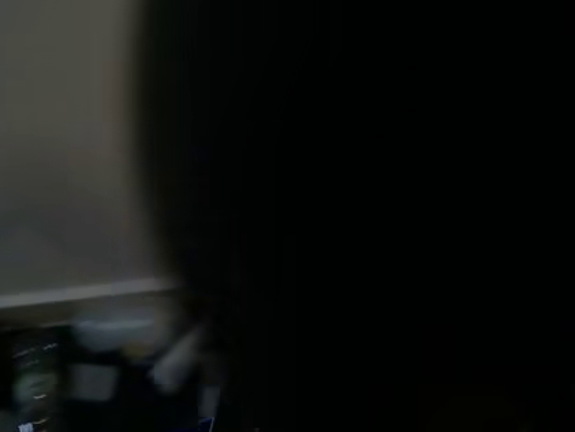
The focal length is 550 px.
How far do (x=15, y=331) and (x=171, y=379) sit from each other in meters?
0.252

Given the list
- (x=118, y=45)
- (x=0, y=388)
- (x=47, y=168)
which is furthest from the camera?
(x=0, y=388)

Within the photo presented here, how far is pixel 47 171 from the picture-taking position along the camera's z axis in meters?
0.467

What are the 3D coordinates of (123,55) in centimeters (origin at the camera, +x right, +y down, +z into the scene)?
(-10.4, -10.2, 35.0)

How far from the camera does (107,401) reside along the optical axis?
2.382ft

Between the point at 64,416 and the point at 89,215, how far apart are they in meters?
0.329

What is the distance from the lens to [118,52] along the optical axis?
348 mm

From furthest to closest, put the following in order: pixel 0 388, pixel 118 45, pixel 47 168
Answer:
pixel 0 388 > pixel 47 168 > pixel 118 45

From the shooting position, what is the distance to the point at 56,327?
2.558 feet

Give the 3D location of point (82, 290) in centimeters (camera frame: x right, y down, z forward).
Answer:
(-25.6, 9.2, 70.9)

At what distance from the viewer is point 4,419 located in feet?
2.402

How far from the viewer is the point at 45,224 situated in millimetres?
554

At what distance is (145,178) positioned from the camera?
0.473 meters

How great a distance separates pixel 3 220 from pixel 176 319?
0.255 m

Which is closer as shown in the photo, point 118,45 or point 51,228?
point 118,45

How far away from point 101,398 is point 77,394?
0.035 meters

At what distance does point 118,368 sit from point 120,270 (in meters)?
0.156

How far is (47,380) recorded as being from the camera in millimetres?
732

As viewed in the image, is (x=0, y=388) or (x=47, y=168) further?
(x=0, y=388)

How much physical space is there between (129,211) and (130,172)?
7.0 cm

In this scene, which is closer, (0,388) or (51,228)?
(51,228)

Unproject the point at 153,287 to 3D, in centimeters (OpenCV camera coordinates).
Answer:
(-16.7, 8.9, 70.2)

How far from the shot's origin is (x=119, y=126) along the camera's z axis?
1.361ft
